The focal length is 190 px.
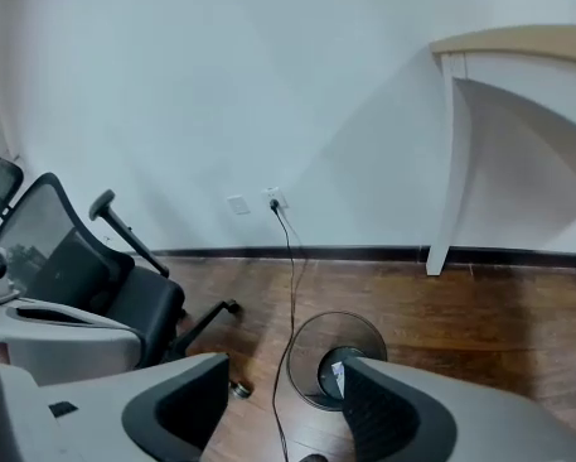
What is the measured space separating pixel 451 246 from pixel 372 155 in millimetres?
470

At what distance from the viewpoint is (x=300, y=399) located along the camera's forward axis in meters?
0.482

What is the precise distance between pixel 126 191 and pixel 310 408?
1.574m

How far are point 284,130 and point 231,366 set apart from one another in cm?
90.2

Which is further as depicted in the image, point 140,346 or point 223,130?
point 223,130

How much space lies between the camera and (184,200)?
3.082 feet

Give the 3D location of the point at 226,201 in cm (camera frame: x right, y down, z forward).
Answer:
(-28.2, -14.0, 85.6)

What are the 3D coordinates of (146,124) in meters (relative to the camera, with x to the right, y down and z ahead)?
(-0.589, -0.475, 0.665)

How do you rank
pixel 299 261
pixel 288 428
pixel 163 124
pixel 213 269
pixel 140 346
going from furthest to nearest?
pixel 213 269 → pixel 299 261 → pixel 163 124 → pixel 288 428 → pixel 140 346

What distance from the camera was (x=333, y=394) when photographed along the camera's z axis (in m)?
0.461

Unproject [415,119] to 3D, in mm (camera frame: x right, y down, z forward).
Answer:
(319, -298, 410)

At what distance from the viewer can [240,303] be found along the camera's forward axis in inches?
34.96

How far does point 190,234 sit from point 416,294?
4.180 feet

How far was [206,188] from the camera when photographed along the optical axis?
83.8 centimetres

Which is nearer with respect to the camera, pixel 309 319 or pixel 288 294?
pixel 309 319

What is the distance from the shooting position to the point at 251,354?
66.7cm

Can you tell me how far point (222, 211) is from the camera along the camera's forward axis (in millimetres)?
909

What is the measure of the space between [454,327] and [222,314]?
1.010 m

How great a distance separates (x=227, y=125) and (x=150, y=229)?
1.191m

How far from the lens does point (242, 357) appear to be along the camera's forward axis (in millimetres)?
665

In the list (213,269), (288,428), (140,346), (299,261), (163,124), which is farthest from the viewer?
(213,269)

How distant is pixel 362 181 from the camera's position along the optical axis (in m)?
0.587
